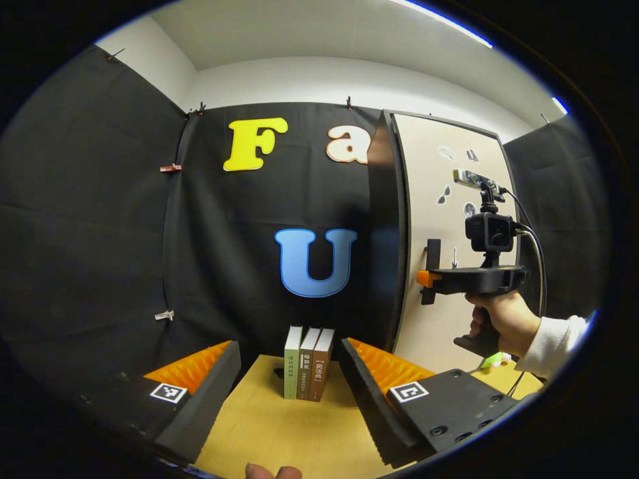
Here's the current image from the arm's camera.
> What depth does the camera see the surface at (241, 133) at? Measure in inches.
32.4
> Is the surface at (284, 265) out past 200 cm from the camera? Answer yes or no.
No
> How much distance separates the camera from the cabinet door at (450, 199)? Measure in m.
0.398
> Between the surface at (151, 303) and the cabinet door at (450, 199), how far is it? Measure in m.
0.994
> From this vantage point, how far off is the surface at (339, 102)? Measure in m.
0.897
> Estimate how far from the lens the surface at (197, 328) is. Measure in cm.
73.7
